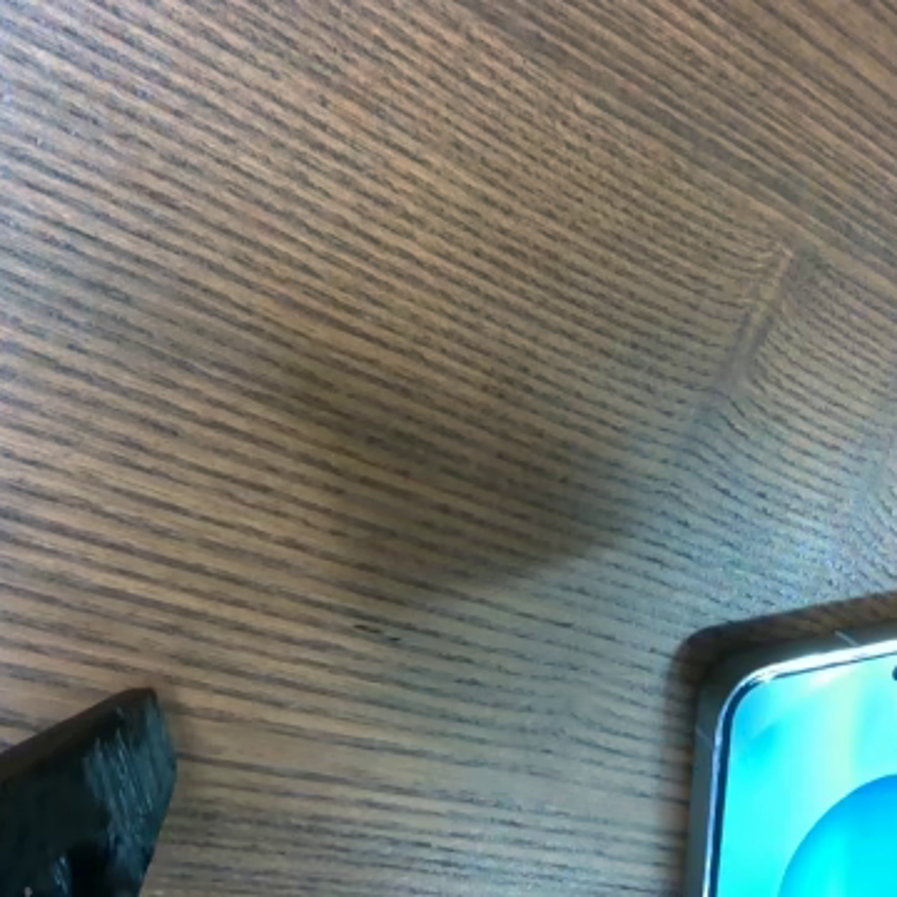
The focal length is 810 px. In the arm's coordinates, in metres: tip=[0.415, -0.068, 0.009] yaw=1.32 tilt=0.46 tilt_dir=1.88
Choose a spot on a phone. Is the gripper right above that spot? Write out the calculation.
Phone: pixel (828, 713)
Spot straight below the gripper: (504, 654)
Error right in the picture ≈ 0.052 m
Error up in the picture ≈ -0.016 m
Picture right, in the arm's axes = (cos(yaw), sin(yaw)) = (cos(1.32), sin(1.32)) = (0.248, 0.969)
Picture up, in the arm's axes = (-sin(yaw), cos(yaw)) = (-0.969, 0.248)
Move = error right × picture right + error up × picture up = 0.052 × (0.248, 0.969) + (-0.016) × (-0.969, 0.248) = (0.028, 0.046) m
Goal = tip + move = (0.415, -0.068) + (0.028, 0.046) = (0.443, -0.022) m
Distance to move = √(0.028² + 0.046²) = 0.054 m
Lined up (within 0.02 m)? 0.054 ≥ 0.02, so no
